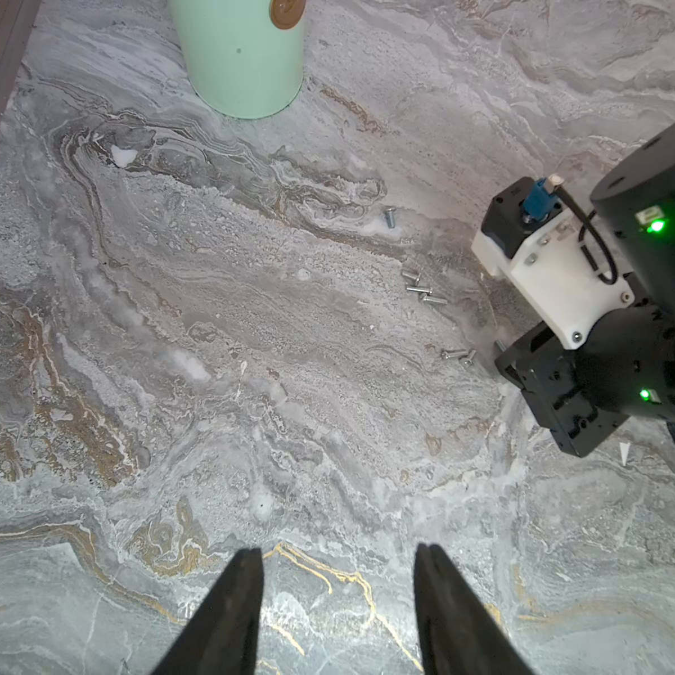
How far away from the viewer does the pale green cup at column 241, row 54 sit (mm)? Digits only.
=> 283
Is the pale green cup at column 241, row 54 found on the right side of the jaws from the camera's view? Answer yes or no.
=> No
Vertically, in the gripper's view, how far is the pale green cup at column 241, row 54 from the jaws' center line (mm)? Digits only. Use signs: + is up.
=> +142
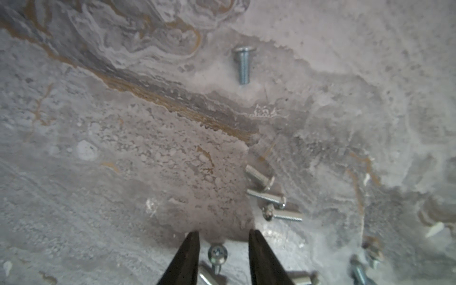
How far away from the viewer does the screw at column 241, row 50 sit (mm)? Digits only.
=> 72
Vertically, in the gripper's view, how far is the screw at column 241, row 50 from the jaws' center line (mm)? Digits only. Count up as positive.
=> +91
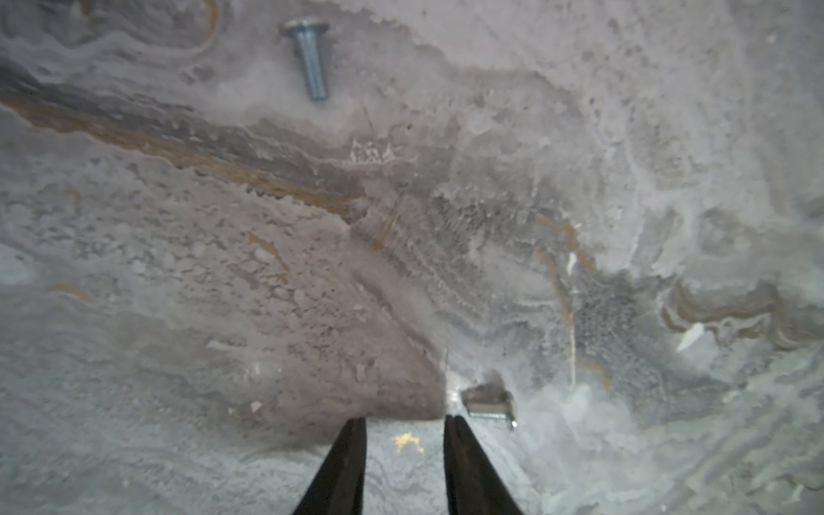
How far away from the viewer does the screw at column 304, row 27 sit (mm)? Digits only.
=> 68
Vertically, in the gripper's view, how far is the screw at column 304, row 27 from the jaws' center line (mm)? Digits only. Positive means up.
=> +104
